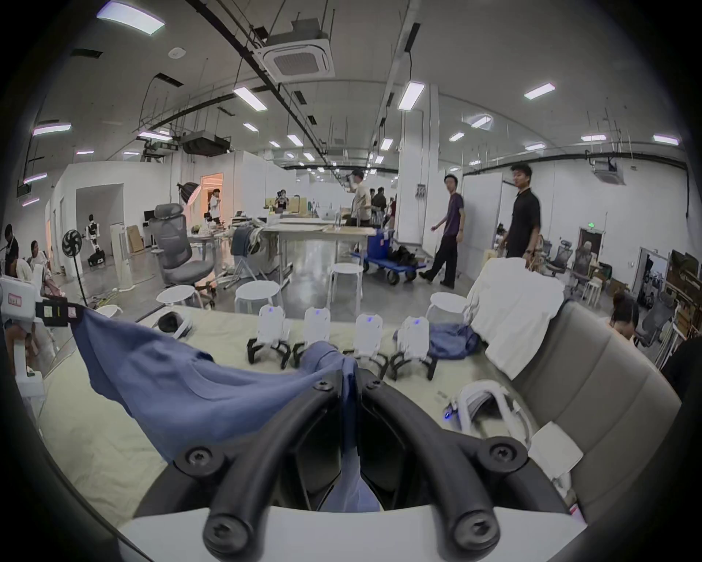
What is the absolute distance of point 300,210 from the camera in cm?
683.2

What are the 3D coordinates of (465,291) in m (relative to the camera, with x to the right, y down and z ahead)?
(1.663, 0.142, 2.748)

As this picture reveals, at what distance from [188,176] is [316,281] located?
6.90m

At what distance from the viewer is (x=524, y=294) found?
522 mm

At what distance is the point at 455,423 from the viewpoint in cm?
45.2

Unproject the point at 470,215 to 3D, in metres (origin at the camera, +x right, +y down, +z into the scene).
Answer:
(2.036, -1.128, 3.086)

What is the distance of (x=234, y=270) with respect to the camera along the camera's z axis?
2.82 metres

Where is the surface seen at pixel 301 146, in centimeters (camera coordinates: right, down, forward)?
(-189.5, -512.4, 671.8)

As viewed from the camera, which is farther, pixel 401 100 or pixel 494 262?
pixel 401 100

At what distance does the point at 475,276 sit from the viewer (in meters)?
3.01

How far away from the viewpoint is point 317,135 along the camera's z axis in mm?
6545

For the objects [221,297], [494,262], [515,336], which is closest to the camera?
[515,336]

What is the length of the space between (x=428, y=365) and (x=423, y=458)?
0.70 m

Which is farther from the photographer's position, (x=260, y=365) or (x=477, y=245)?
(x=477, y=245)

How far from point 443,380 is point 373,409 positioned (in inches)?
27.40

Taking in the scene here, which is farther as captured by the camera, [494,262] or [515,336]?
[494,262]

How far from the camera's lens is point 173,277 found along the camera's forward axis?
1.51 metres

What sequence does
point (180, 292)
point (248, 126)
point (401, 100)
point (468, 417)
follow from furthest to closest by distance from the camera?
point (248, 126), point (401, 100), point (180, 292), point (468, 417)

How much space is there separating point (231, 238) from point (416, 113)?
19.390 ft

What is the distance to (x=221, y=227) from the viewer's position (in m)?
2.29

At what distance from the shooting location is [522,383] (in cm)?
48.5

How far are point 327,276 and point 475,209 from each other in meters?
2.69

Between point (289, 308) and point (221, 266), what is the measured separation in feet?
5.63
